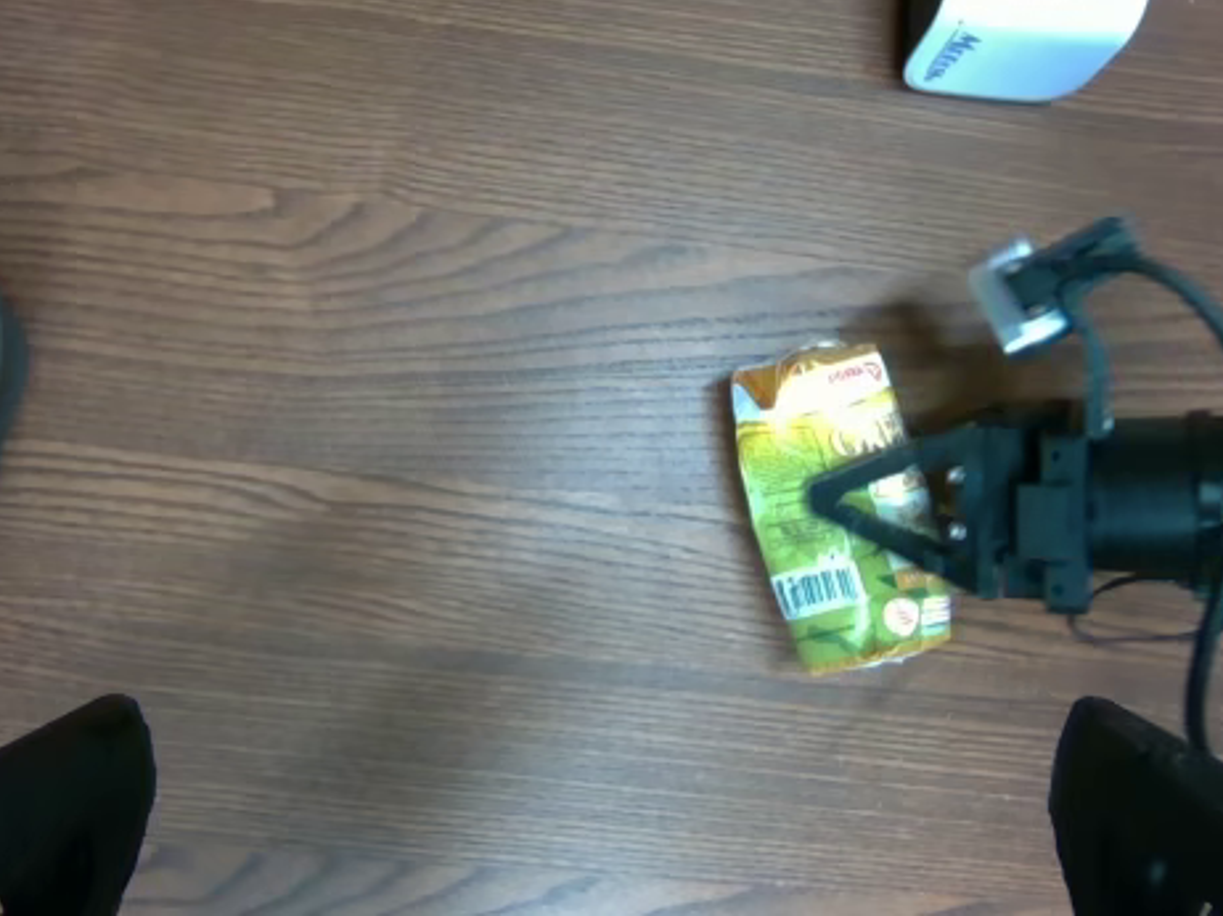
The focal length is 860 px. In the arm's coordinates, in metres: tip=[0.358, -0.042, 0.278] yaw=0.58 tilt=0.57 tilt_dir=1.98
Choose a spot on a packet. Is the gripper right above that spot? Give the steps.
Packet: pixel (864, 607)
Going straight down, the gripper lands at: (514, 587)
Error right in the image ≈ 0.138 m
Error up in the image ≈ -0.005 m
Image right, in the arm's axes = (cos(yaw), sin(yaw)) = (cos(0.58), sin(0.58)) = (0.836, 0.548)
Image up, in the arm's axes = (-sin(yaw), cos(yaw)) = (-0.548, 0.836)
Move = error right * image right + error up * image up = 0.138 * (0.836, 0.548) + (-0.005) * (-0.548, 0.836) = (0.118, 0.071) m
New position = tip + move = (0.358, -0.042) + (0.118, 0.071) = (0.476, 0.029) m
Length of the move = sqrt(0.118^2 + 0.071^2) = 0.138 m
Lined up (within 0.02 m)? 0.138 >= 0.02, so no
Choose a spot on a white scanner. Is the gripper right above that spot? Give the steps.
White scanner: pixel (1023, 27)
Going straight down, the gripper lands at: (514, 587)
Error right in the image ≈ 0.211 m
Error up in the image ≈ 0.240 m
Image right, in the arm's axes = (cos(yaw), sin(yaw)) = (cos(0.58), sin(0.58)) = (0.836, 0.548)
Image up, in the arm's axes = (-sin(yaw), cos(yaw)) = (-0.548, 0.836)
Move = error right * image right + error up * image up = 0.211 * (0.836, 0.548) + 0.240 * (-0.548, 0.836) = (0.045, 0.316) m
New position = tip + move = (0.358, -0.042) + (0.045, 0.316) = (0.403, 0.274) m
Length of the move = sqrt(0.045^2 + 0.316^2) = 0.319 m
Lined up (within 0.02 m)? 0.319 >= 0.02, so no
